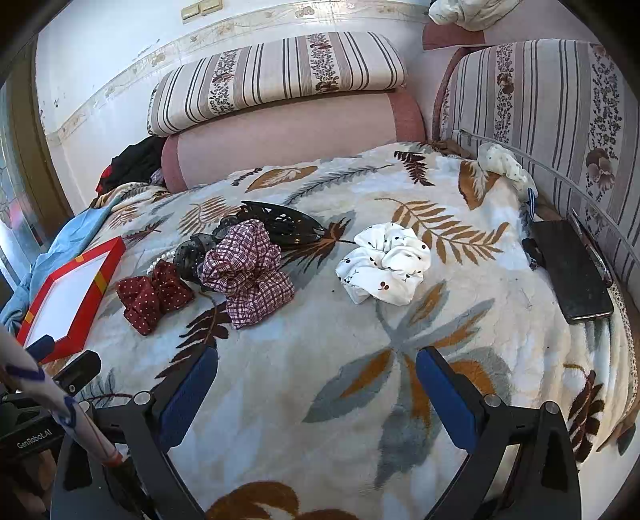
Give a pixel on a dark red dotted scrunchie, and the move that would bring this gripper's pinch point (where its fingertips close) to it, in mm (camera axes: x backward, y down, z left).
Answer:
(154, 296), offset (-77, -16, 162)

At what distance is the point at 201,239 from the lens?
0.23 m

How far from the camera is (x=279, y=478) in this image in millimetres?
111

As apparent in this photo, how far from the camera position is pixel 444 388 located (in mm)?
79

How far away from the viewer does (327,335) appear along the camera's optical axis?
0.610ft

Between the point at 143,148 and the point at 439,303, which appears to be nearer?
the point at 439,303

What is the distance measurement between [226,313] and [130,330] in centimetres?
13.0

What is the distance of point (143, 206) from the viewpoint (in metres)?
0.56

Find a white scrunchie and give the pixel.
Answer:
[384, 268]

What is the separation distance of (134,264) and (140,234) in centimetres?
12.7

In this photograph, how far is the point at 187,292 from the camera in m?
0.24

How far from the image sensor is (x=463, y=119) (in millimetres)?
418

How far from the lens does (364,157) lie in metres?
0.53

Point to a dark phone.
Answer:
(572, 272)

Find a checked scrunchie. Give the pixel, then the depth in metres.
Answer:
(248, 272), 0.195 metres

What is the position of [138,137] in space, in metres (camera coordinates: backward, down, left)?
(-0.725, -0.601, 0.768)

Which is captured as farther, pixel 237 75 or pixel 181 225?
pixel 237 75

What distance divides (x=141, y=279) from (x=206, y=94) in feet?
1.82

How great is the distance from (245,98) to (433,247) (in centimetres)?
56.2

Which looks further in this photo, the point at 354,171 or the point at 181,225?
the point at 354,171

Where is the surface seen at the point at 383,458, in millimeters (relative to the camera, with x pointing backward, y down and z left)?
(-113, 109, -40)
